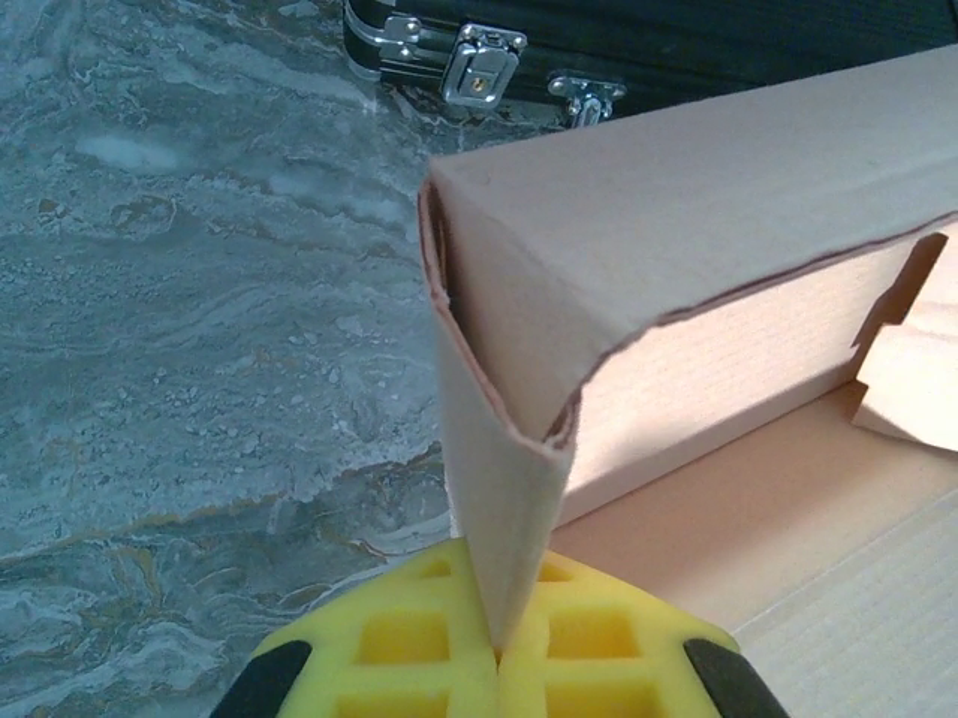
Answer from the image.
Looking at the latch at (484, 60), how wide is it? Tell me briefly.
Looks like 1.0 in.

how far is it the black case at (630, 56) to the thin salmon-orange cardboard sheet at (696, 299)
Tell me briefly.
Looks like 8.8 in.

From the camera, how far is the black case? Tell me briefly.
9.4 in, roughly.

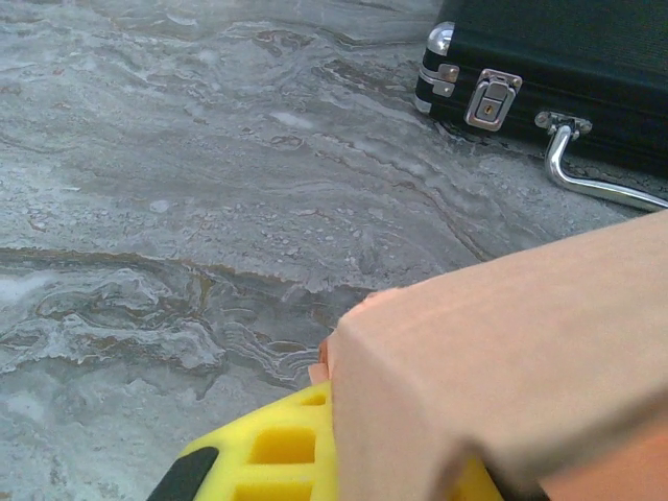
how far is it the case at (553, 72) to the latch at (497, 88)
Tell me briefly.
Looks like 1.3 in.

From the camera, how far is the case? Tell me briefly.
10.0 in, roughly.

